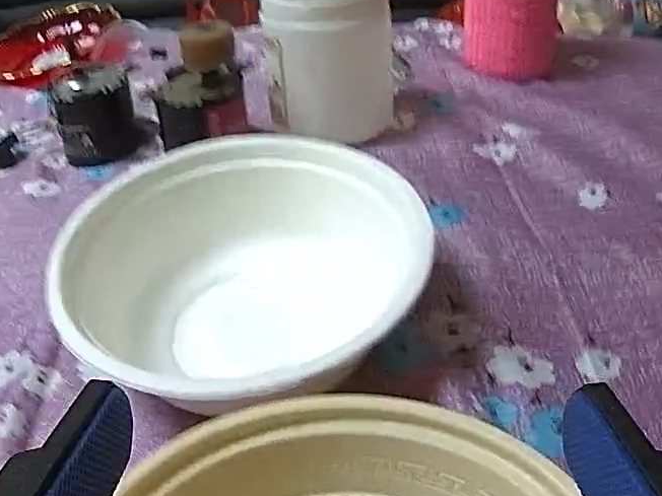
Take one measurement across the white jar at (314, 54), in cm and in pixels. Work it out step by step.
Actual size ≈ 8.0 cm
Edge pixels: (266, 58), (392, 50)
Size in the image = √((392 - 266)² + (58 - 50)²) = 126 px
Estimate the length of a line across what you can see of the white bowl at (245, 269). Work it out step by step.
Actual size ≈ 14.7 cm
Edge pixels: (49, 310), (432, 231)
Size in the image = √((432 - 49)² + (310 - 231)²) = 391 px
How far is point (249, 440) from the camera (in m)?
0.174
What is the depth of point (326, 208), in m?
0.286
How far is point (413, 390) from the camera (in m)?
0.237
